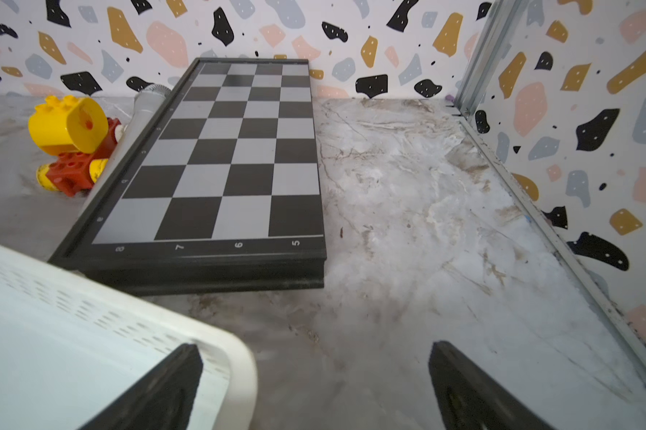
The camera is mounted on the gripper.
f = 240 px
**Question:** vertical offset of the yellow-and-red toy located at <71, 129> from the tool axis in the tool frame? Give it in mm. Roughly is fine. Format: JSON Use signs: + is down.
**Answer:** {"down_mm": -54}

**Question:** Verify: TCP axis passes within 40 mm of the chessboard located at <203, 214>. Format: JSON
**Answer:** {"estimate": false}

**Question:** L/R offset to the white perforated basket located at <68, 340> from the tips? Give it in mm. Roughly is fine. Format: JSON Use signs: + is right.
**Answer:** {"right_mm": -159}

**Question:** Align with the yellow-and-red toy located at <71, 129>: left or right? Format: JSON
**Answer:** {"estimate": "left"}

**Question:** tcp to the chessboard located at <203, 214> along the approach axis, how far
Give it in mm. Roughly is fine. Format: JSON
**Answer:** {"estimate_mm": 102}

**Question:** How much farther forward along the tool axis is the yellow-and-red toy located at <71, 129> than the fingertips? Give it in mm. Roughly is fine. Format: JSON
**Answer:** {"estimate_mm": 173}

